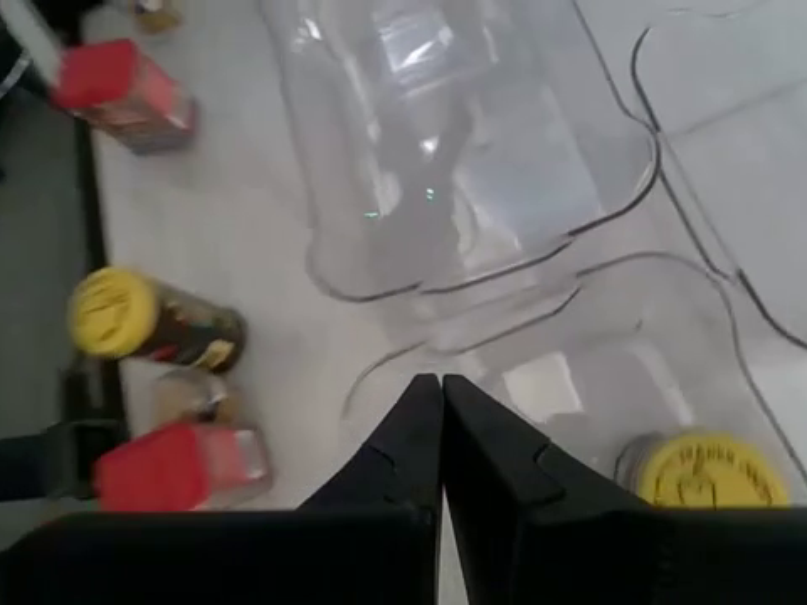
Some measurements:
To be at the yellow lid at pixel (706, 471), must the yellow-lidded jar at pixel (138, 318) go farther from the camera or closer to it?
Closer.

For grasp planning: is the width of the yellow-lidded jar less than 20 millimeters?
No.

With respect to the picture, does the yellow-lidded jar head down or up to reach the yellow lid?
Down.

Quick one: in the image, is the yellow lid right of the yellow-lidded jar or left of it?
Right.

